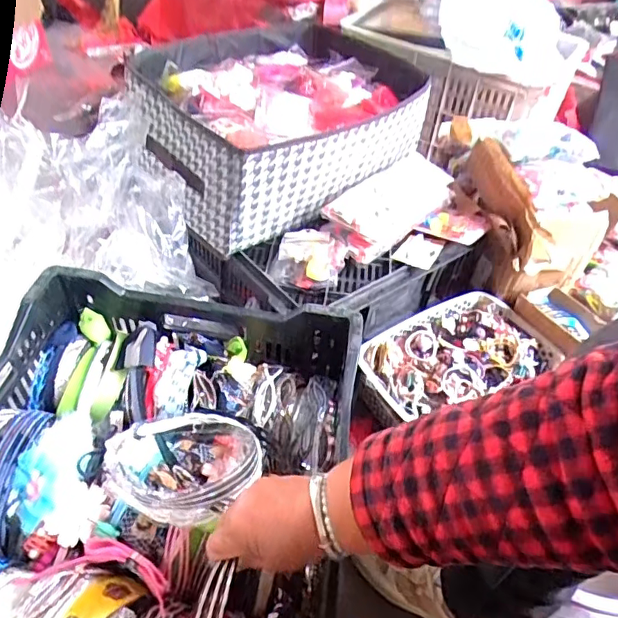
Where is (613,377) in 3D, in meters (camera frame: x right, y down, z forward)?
(0.162, 0.037, 0.279)

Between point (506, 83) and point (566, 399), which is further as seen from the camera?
point (506, 83)

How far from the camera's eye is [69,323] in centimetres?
67.5

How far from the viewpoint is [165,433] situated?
582 millimetres

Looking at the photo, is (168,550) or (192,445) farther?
(192,445)

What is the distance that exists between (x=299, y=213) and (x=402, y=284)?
7.59 inches

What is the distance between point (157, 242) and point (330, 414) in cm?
37.9

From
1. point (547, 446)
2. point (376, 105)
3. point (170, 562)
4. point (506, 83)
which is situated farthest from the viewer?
point (506, 83)

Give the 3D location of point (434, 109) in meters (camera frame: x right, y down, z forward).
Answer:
(0.306, -0.487, 1.283)

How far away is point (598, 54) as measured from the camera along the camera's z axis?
1.39 metres

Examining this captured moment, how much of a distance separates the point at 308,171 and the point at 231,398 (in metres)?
0.33

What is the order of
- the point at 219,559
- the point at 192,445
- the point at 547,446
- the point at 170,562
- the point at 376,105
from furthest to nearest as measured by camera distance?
the point at 376,105, the point at 192,445, the point at 170,562, the point at 219,559, the point at 547,446

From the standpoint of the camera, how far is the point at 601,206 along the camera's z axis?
786 millimetres

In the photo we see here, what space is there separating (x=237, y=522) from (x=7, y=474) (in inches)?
11.24

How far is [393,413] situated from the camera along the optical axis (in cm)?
73.6

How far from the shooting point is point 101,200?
0.82m

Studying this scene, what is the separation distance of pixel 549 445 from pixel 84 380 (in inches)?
19.86

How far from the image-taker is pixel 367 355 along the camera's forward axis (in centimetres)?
77.7

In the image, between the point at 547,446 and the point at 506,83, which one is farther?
the point at 506,83

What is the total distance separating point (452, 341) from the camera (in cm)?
80.2

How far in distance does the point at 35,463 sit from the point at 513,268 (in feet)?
2.34

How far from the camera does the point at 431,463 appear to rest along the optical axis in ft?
1.10

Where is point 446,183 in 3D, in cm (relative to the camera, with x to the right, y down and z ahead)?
(22.6, -20.5, 86.2)
